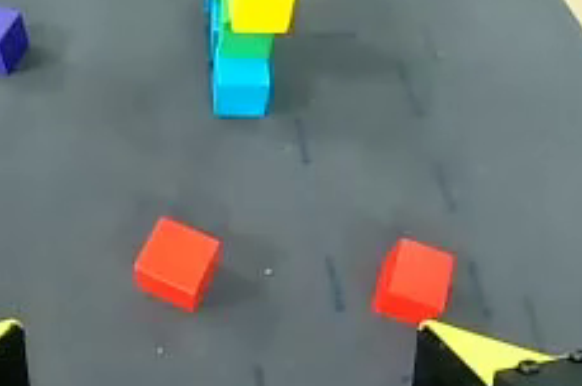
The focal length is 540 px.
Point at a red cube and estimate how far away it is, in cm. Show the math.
Pixel: (176, 262)
Edges: (142, 246), (208, 279)
Apparent size = sqrt((208 - 142)^2 + (279 - 246)^2) = 74 px
Real size ≈ 3.4 cm
Distance = focal length * real size / apparent size = 540 * 3.4 / 74 = 24.8 cm
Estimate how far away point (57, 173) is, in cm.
28.9
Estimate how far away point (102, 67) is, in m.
0.334
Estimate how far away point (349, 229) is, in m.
0.287
